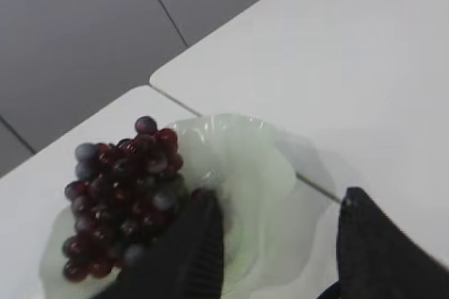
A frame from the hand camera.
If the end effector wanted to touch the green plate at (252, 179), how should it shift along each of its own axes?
Left by 1.9cm, then down by 15.8cm, then forward by 24.8cm.
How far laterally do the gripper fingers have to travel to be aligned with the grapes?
Left by 11.9cm.
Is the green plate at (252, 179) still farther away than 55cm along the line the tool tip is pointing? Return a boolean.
False
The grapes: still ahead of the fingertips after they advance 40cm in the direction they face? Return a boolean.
False
